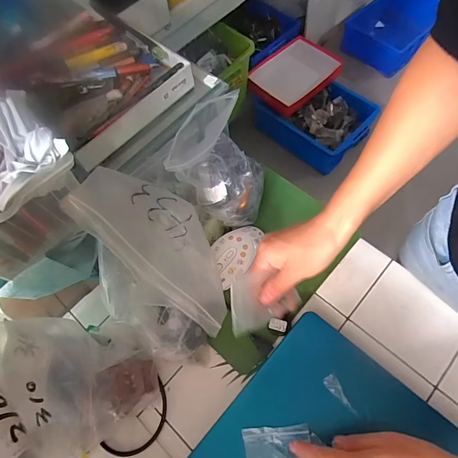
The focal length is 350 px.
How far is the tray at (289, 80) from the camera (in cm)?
139.8
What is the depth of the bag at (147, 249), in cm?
36.5
